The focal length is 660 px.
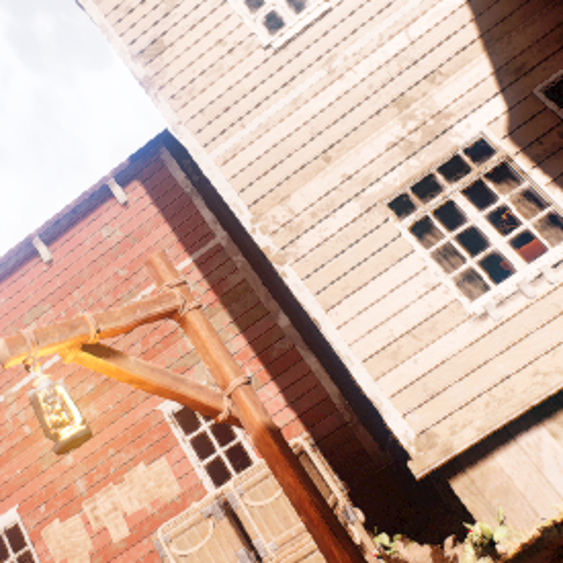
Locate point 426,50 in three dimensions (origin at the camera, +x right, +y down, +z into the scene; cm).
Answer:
(162, -271, 785)

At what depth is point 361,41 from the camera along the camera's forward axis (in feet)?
26.2

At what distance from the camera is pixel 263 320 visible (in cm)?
1074

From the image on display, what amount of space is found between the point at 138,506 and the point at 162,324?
2.85 m

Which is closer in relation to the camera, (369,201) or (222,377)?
(222,377)

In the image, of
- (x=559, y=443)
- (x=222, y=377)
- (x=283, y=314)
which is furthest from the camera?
(x=283, y=314)

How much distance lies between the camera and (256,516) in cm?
838

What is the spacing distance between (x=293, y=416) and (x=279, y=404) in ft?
0.87

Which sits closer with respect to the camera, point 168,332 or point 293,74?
point 293,74

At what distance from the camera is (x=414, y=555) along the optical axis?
286 inches

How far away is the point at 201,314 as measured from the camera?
4.89 meters

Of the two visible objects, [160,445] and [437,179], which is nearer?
[437,179]

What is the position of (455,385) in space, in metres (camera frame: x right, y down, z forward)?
(1.65, 0.99, 7.40)

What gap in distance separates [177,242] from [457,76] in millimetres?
5288

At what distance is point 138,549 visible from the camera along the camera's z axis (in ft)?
34.8

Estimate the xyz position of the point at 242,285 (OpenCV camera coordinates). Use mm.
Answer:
(-698, 32, 10858)

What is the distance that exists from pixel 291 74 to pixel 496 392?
414cm

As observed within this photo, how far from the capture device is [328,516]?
15.0 feet

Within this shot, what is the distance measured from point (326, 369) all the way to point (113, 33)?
6.24 meters

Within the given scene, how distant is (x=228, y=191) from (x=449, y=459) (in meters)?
3.65

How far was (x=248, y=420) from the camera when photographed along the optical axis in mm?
4693

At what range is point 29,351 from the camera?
3715mm

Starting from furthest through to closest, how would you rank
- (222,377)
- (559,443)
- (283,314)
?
(283,314) > (559,443) > (222,377)
